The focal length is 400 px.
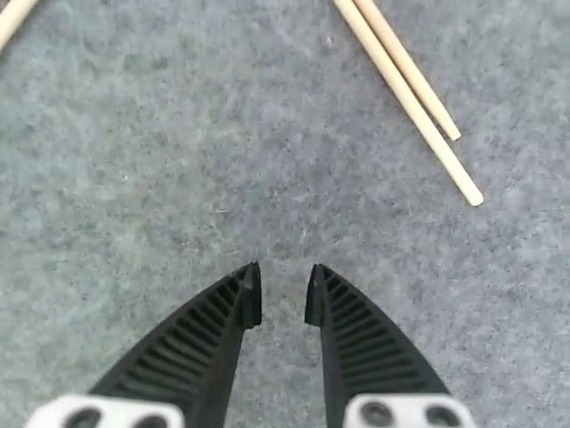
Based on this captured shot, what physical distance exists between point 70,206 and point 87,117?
0.104 ft

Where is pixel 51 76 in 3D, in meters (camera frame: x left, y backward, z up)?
(0.080, -0.142, 0.046)

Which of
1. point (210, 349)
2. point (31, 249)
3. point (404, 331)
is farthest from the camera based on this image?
point (404, 331)

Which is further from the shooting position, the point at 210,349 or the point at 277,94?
the point at 277,94

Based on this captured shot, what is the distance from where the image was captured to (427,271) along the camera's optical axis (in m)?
0.162

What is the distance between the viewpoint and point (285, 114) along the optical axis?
15.4 centimetres

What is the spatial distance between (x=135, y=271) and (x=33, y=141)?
5.7cm

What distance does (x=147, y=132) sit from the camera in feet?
0.479

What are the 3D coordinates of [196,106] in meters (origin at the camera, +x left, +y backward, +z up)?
(0.031, -0.149, 0.038)

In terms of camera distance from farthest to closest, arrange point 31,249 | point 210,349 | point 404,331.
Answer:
point 404,331 → point 31,249 → point 210,349

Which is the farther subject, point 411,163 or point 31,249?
point 411,163

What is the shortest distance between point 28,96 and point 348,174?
11.7 cm

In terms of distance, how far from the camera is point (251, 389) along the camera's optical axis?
0.495 feet

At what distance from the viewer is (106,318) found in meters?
0.142

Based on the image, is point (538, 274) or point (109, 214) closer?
point (109, 214)

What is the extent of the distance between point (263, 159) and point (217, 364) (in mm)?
81

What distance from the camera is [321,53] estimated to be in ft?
0.515

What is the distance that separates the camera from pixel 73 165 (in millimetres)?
142

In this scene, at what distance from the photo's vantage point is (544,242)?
17.2 cm

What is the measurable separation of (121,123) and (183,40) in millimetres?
38

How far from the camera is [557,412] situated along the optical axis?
0.171 m

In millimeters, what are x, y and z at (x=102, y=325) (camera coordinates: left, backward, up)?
(62, -141, -40)

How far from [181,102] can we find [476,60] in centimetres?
12.1
